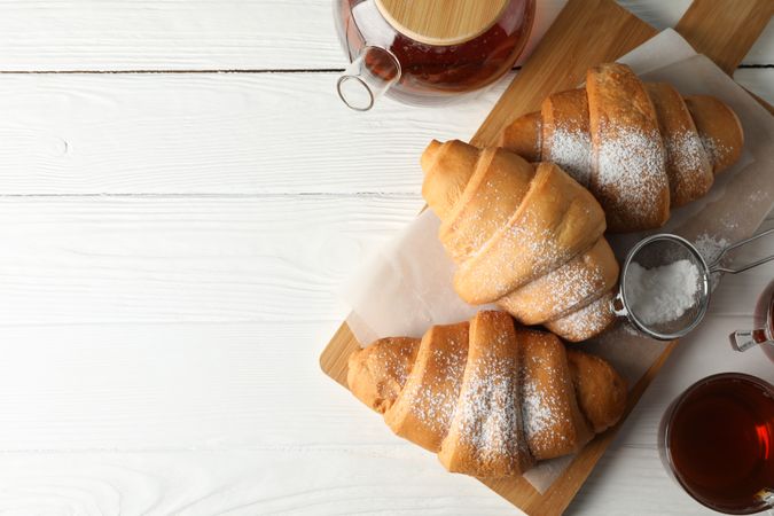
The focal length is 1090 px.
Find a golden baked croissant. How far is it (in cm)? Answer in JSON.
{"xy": [487, 393], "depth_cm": 55.5}
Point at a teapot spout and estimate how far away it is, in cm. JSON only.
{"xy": [368, 78], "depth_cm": 55.9}
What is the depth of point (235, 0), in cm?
64.3
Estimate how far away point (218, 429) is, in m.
0.64
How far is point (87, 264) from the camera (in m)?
0.65
